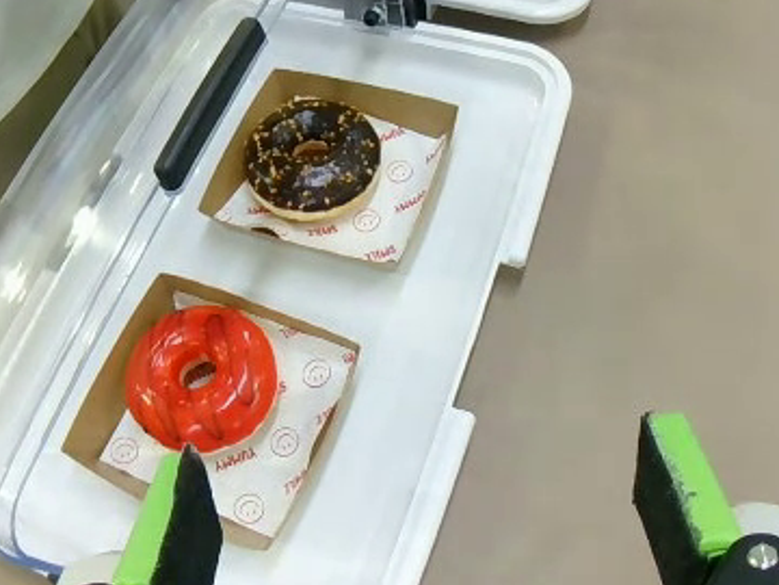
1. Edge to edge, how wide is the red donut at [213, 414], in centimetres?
8.9 centimetres
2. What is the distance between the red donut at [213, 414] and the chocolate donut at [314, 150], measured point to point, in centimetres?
19.2 centimetres
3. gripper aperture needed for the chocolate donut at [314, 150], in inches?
3.6 inches
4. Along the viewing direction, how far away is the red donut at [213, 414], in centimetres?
43.0 centimetres
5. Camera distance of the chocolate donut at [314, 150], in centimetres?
52.7 centimetres
